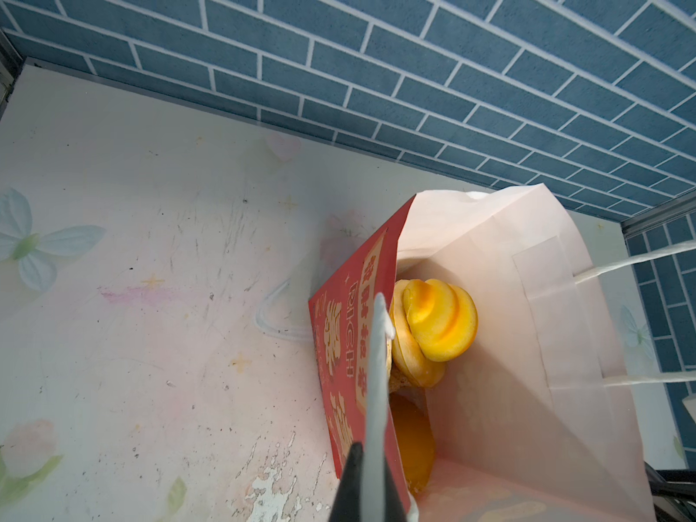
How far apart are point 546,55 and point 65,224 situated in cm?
61.3

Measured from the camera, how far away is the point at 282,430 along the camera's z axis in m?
0.343

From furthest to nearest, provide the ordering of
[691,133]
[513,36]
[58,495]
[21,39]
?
[691,133]
[21,39]
[513,36]
[58,495]

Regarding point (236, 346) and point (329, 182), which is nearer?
point (236, 346)

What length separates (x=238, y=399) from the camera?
1.124 ft

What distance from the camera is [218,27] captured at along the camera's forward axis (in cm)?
37.9

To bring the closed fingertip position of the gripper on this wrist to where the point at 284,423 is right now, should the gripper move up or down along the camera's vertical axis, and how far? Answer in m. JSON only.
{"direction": "down", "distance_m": 0.126}

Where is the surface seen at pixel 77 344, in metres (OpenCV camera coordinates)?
(-0.286, 0.083, 0.323)

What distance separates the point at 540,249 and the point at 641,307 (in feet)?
2.224

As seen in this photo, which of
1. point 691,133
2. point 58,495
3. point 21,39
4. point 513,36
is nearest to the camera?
point 58,495

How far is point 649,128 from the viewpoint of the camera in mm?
471

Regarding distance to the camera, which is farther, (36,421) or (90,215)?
(90,215)

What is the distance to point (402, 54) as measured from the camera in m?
0.388

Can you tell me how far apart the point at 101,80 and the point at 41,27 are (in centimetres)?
6.2

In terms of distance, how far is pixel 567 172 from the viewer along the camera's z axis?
22.45 inches

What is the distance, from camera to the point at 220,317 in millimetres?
369

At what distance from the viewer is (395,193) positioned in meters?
0.504

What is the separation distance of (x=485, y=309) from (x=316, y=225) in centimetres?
27.4

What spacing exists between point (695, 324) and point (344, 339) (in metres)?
0.844

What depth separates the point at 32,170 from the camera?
37.4 cm

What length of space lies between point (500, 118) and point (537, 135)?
3.27 inches

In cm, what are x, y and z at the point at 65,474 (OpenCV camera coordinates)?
(-27.2, 19.2, 28.4)

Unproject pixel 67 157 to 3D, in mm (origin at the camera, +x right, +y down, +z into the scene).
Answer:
(-340, -117, 389)

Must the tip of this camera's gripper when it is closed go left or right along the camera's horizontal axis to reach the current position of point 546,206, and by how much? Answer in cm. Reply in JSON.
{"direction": "right", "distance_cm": 12.6}

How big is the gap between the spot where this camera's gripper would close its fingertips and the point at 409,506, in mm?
50

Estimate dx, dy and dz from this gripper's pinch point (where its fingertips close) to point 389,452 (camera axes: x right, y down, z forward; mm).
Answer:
(13, 19, 29)
